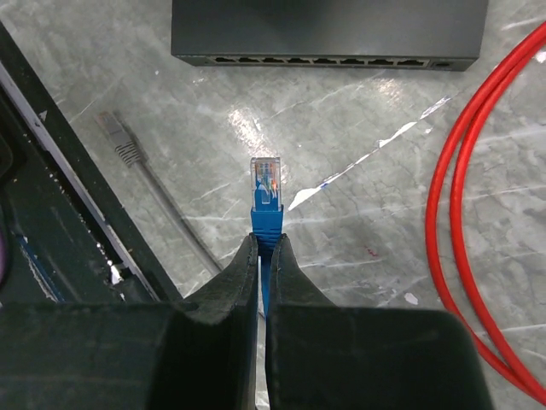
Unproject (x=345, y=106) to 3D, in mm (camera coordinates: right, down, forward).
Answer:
(38, -55, 192)

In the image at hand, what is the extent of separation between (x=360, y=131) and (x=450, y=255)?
87 mm

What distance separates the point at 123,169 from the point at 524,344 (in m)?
0.273

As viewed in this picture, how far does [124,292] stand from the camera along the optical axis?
25.3 centimetres

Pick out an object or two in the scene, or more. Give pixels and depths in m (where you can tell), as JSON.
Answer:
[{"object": "black base rail", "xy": [51, 213], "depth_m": 0.260}, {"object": "plug", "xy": [265, 184], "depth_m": 0.137}, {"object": "red cable", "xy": [452, 213]}]

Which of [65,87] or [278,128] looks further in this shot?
[65,87]

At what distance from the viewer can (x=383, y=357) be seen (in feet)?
0.101

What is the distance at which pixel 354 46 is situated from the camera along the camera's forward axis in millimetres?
163

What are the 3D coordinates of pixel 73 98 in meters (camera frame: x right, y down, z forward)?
(-0.150, -0.076, 0.242)

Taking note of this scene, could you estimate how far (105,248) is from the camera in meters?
0.253

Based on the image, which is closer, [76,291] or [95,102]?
[95,102]

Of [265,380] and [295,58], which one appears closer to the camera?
[265,380]

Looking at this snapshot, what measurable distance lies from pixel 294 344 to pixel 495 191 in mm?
186

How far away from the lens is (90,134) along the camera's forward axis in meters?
0.242

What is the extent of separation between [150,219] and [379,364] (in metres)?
0.231

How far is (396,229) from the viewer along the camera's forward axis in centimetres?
19.4

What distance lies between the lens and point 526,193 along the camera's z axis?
0.174 m

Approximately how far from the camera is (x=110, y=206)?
0.249 metres
